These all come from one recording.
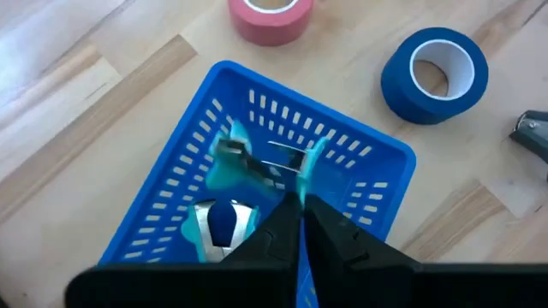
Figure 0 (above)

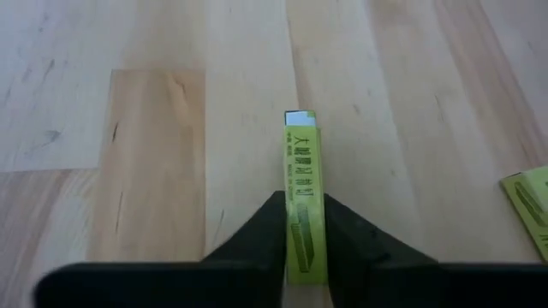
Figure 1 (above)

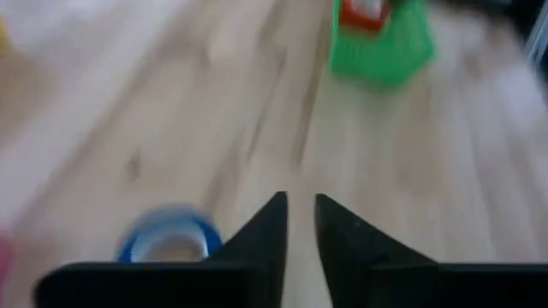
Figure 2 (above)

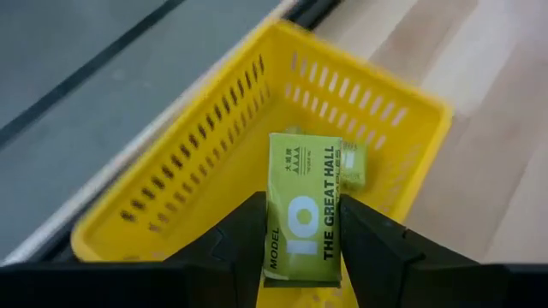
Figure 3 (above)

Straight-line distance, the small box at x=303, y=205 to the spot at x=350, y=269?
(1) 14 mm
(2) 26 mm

2

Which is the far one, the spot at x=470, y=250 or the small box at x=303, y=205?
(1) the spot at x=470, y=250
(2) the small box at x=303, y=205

1

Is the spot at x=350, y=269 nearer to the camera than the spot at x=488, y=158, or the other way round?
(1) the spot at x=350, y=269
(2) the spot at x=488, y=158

1

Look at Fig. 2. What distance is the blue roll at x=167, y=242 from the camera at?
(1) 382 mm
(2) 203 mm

2

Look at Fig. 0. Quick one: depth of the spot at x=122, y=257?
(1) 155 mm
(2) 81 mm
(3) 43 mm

1

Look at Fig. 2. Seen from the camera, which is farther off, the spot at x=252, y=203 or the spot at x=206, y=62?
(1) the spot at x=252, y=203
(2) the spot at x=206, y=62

2

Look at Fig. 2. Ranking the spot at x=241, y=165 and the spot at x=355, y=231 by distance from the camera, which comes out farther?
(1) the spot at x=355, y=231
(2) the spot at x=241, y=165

2

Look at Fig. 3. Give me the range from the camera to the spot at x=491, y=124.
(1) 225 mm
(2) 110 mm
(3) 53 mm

1

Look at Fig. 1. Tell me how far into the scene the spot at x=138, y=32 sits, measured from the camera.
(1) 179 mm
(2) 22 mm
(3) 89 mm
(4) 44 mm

1

